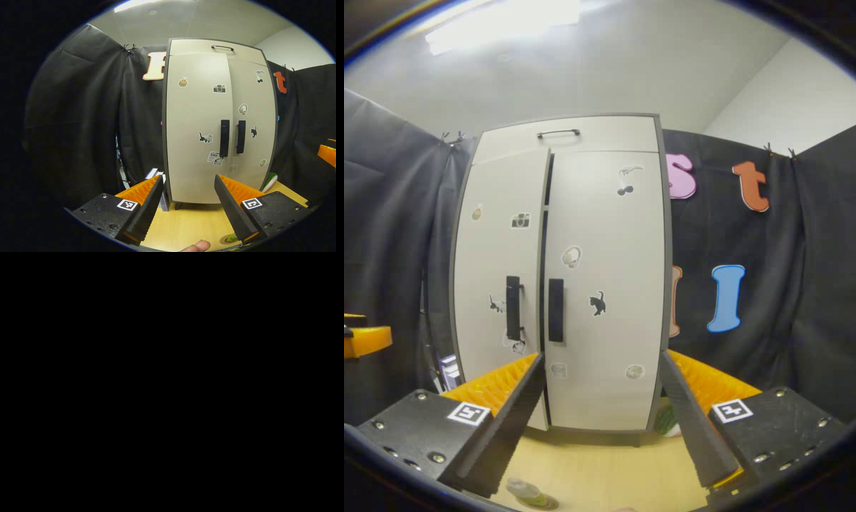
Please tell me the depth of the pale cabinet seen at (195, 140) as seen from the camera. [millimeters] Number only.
396
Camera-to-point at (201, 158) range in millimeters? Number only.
394
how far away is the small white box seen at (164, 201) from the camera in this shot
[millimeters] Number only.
478
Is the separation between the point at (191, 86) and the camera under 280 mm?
no
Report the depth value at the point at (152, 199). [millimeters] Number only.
92
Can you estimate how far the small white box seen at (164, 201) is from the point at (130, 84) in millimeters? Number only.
916
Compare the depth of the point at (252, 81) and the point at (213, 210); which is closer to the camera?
point at (252, 81)
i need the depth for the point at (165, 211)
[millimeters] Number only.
496
